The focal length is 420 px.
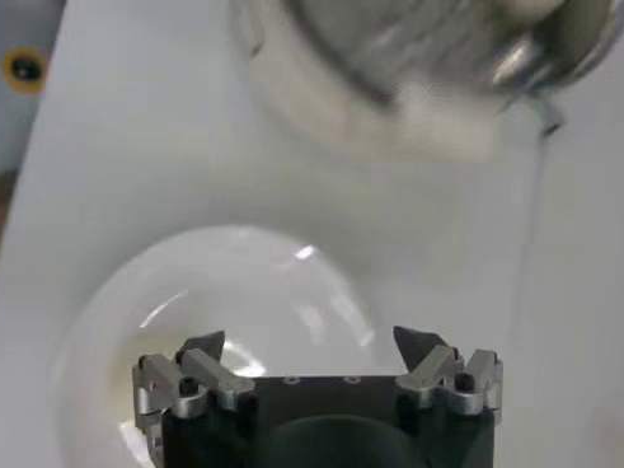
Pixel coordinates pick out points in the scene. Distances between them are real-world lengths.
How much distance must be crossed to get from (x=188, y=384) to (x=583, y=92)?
70.6 cm

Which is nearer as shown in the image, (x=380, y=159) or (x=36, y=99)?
(x=380, y=159)

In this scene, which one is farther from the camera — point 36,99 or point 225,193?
point 36,99

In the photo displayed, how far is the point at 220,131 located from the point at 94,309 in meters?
0.21

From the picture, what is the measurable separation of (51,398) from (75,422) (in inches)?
1.24

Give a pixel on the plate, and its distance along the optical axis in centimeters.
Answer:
[139, 331], 38.5 centimeters

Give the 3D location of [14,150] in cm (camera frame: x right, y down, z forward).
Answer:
(-58.1, -16.2, 78.7)

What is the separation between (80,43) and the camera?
382mm

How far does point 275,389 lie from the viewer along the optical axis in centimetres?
15.7

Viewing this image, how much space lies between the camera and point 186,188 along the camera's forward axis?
0.41 metres

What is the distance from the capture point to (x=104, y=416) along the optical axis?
0.37m

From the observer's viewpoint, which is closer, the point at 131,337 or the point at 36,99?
the point at 131,337

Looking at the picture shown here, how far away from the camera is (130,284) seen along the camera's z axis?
0.38 metres

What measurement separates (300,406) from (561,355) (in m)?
0.58

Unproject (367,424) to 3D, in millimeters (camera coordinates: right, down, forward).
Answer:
(18, 63, 139)

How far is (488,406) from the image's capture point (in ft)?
0.52

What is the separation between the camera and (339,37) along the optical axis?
0.980ft

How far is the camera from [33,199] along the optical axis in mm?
361
